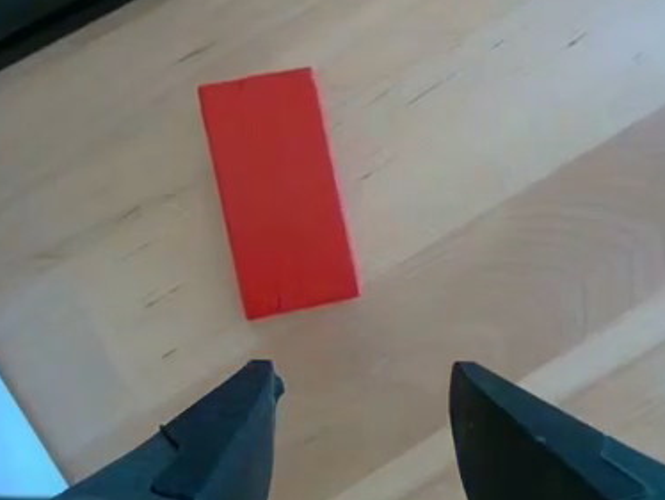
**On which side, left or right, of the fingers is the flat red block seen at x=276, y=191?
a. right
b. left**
b

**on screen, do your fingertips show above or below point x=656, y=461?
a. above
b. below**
a

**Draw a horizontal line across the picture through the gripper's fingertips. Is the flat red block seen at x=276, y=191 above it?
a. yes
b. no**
a

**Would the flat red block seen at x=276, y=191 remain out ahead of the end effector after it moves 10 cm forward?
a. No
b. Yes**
a

